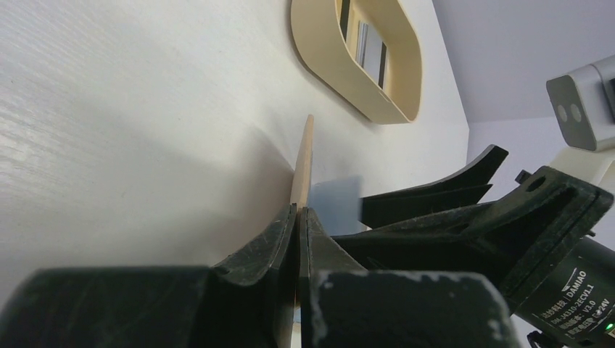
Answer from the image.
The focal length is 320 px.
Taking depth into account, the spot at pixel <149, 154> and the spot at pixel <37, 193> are 4.4 centimeters apart.
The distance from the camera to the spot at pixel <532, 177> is 12.5 centimeters.
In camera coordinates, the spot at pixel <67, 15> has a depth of 12.0 centimeters.
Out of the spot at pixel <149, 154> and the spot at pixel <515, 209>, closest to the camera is the spot at pixel <515, 209>.
